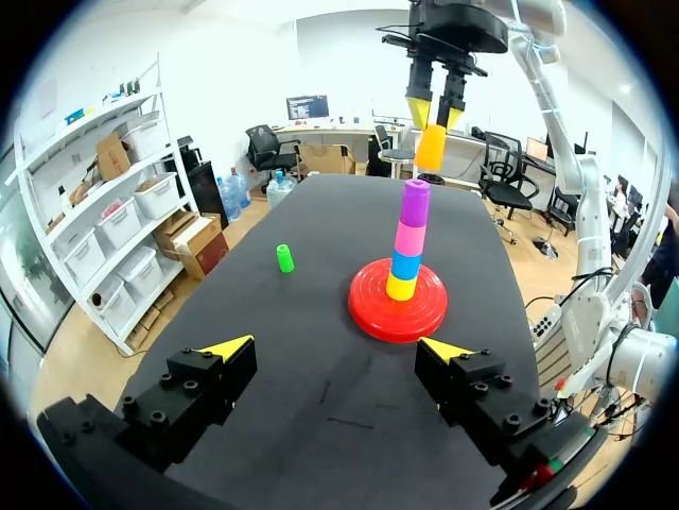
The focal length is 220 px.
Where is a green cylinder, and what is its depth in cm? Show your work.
Position in the image: (284, 258)
Edge pixels: (281, 244), (288, 272)
Span in the image = sqrt((288 - 281)^2 + (272 - 244)^2) = 29 px
Actual span: about 6.2 cm
Distance from the camera = focal length * actual span / span in the image = 220 * 6.2 / 29 = 47.0 cm
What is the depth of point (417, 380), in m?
0.274
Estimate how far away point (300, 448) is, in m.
0.203
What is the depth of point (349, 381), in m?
0.282
